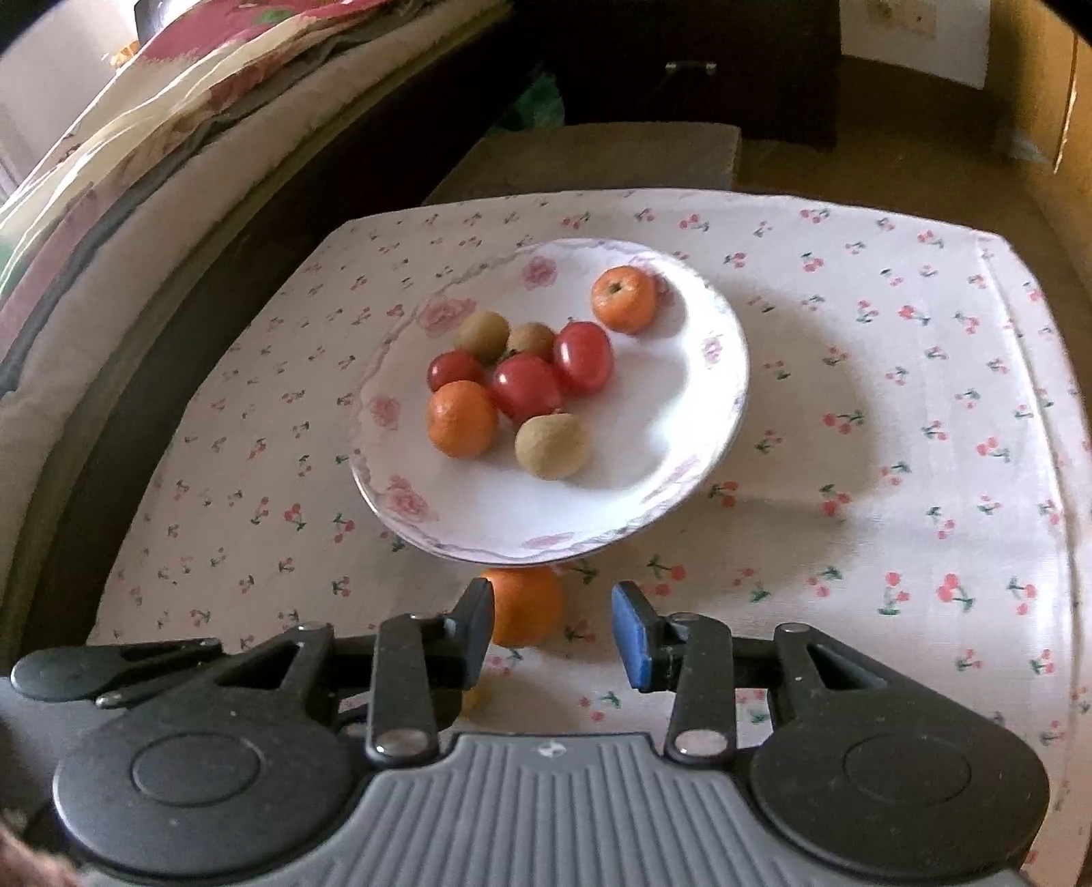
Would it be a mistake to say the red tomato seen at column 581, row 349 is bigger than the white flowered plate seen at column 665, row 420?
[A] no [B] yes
B
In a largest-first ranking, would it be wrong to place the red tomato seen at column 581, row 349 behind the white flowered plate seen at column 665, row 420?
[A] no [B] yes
A
